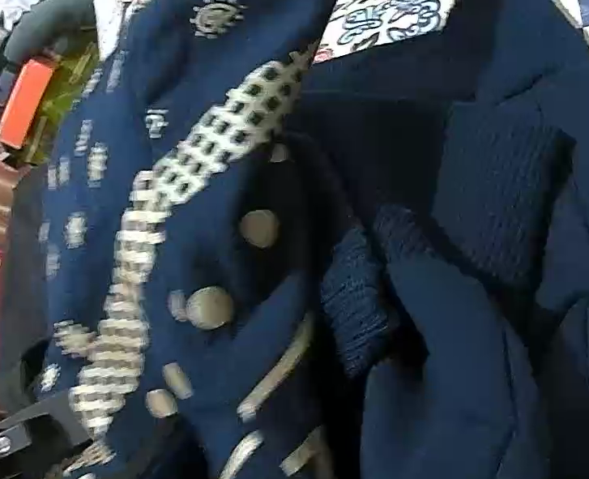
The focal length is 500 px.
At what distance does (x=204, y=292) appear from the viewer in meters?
0.088

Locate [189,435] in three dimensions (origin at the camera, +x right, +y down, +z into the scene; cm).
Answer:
(-2.1, 3.6, 8.8)

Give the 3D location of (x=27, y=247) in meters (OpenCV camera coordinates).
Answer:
(-0.246, 0.001, 0.411)

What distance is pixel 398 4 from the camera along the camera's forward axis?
18.3 centimetres

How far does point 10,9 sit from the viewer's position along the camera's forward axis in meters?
1.385

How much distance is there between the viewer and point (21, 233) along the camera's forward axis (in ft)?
1.395

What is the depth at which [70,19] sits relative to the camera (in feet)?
4.527

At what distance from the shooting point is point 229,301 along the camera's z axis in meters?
0.088

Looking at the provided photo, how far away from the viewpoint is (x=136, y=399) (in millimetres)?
102

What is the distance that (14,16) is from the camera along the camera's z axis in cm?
137.1

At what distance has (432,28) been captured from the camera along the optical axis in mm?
161

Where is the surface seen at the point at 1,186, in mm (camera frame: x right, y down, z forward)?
(-1119, -222, 1650)
